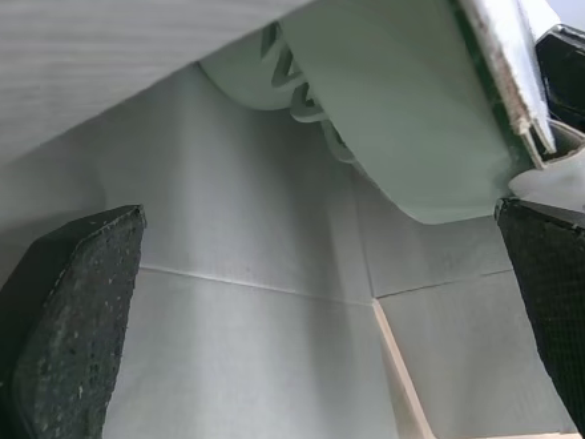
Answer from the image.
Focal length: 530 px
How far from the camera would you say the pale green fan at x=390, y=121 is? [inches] 3.6 inches
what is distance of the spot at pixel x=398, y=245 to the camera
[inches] 7.7 inches
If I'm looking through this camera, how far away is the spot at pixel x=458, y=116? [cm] 8.4 centimeters
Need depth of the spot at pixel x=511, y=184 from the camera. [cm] 9.8 centimeters
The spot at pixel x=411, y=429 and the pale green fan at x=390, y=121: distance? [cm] 14.8 centimeters
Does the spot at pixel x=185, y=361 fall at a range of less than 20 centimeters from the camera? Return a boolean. true
